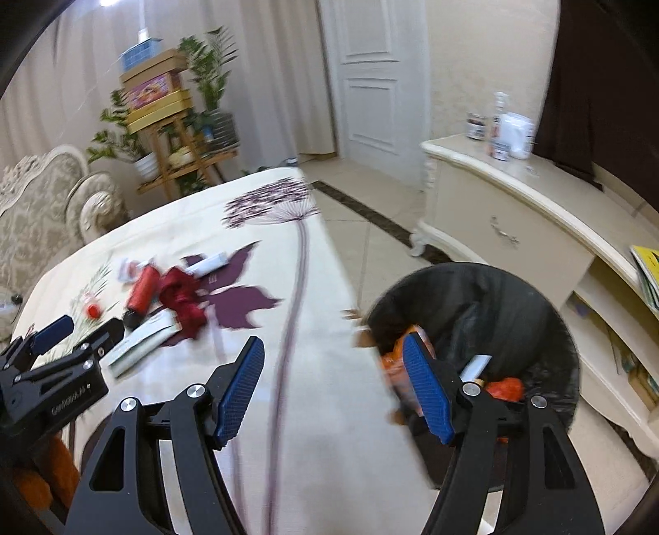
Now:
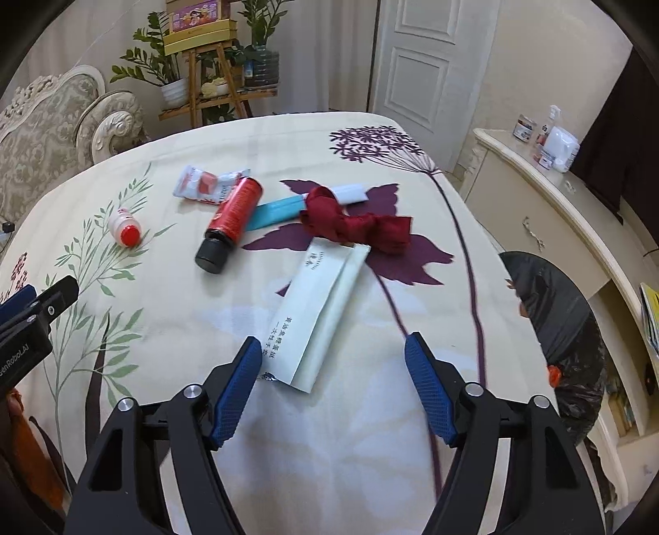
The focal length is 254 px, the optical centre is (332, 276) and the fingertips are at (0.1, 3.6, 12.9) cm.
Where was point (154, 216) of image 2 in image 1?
[109, 295]
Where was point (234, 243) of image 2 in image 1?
[143, 312]
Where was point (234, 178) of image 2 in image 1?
[146, 264]
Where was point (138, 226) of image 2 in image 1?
[97, 305]
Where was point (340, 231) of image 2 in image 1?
[182, 299]
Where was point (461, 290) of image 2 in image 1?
[278, 330]
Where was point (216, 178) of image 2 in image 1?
[138, 265]
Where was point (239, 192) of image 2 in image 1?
[142, 278]
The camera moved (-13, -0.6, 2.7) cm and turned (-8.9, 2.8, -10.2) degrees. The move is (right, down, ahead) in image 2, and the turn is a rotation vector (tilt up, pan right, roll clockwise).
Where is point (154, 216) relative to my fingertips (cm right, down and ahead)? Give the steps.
Match in image 1: (109, 295)
Lens distortion: too large to triangulate
Estimated depth: about 18.0 cm
Right of the camera: about -15.9 cm
Down from the camera: about -5.4 cm
Offset = (right, down, depth) - fingertips = (-15.9, -5.4, 18.0) - (0.1, 3.6, 12.9) = (-16.0, -9.0, 5.1) cm
Would the fingertips close on that exact spot? no
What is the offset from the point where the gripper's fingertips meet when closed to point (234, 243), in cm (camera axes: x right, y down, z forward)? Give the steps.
Match in image 1: (143, 312)
Lens distortion: too large to triangulate
Estimated depth: about 15.2 cm
Right of the camera: about -6.2 cm
Down from the camera: about -2.1 cm
Offset = (right, down, depth) - fingertips = (-6.2, -2.1, 15.2) - (0.1, 3.6, 12.9) = (-6.3, -5.7, 2.3) cm
Would the fingertips close on that exact spot? no
